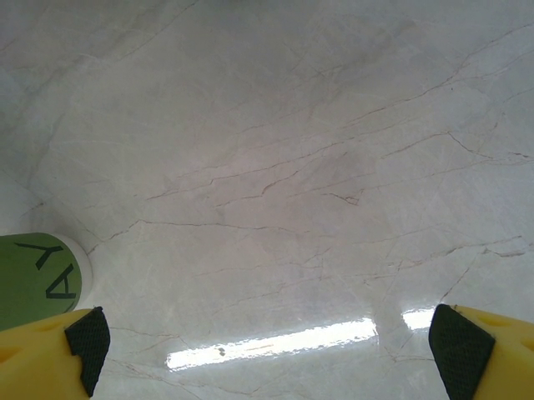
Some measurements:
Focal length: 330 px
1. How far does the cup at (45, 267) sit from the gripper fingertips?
0.170 m
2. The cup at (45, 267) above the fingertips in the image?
yes
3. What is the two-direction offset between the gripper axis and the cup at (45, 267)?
left 0.134 m and down 0.051 m
